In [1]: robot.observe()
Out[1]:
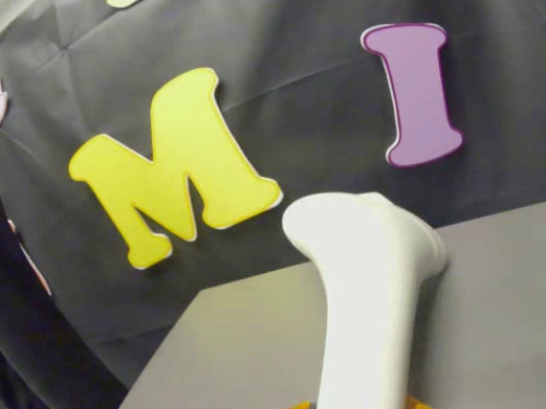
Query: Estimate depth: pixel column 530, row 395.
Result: around 3.2 inches
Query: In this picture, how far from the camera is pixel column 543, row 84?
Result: around 13.9 inches
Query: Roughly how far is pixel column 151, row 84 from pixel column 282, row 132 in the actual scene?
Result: around 11.0 inches
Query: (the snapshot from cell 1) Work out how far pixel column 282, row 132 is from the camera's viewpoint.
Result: around 21.1 inches
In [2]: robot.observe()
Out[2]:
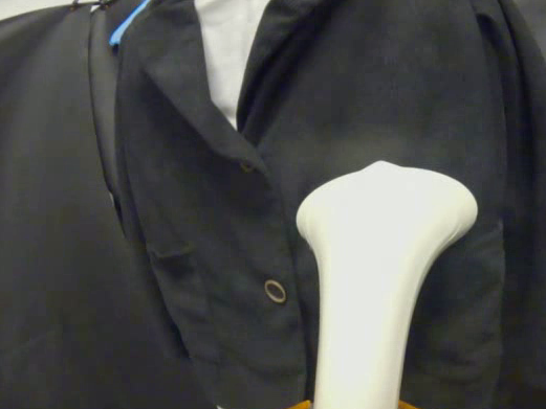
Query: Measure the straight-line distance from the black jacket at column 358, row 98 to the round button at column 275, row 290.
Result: around 6.8 inches
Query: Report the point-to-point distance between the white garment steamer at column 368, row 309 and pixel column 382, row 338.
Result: around 0.5 inches
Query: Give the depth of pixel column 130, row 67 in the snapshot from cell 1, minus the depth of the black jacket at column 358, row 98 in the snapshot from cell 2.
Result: 13.0 inches
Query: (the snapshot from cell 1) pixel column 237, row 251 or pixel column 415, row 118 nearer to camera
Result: pixel column 415, row 118
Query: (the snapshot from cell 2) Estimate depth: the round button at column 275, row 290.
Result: around 9.8 inches
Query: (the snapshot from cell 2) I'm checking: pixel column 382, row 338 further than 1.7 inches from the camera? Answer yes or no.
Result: yes
